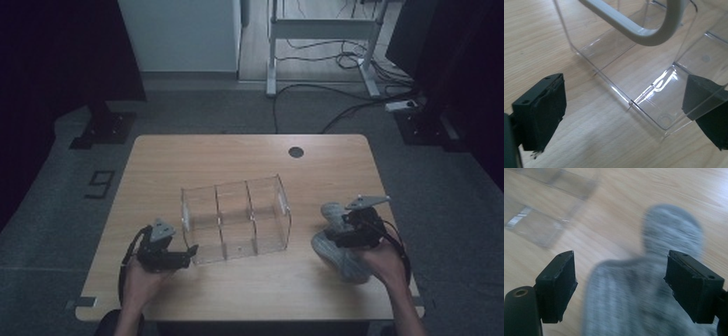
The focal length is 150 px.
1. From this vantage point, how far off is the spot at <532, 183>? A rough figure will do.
It's 260 mm away.
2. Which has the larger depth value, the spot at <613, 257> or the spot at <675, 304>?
The spot at <613, 257> is further.
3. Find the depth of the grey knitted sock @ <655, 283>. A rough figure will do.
I'd estimate 185 mm.
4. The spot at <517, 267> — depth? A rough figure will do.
About 194 mm from the camera.
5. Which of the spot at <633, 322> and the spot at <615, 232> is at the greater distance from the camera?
The spot at <615, 232> sits farther back.
